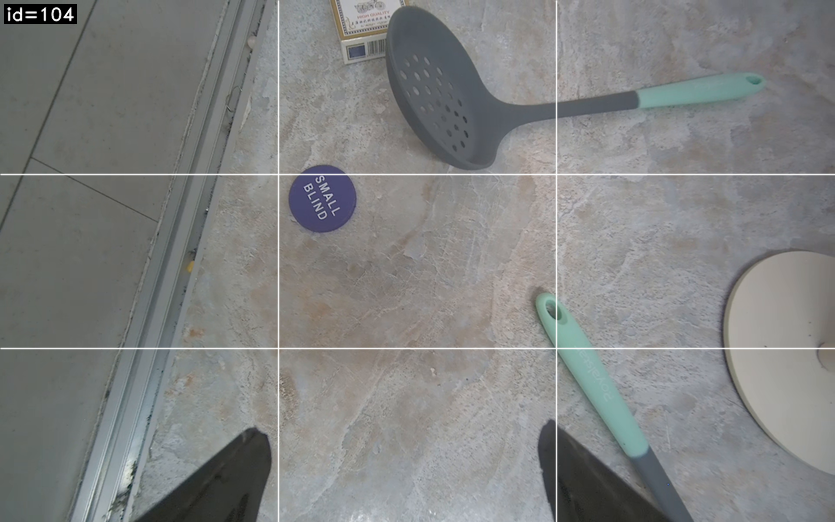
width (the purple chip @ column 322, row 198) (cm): 4.8
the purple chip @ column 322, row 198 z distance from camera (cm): 20.6
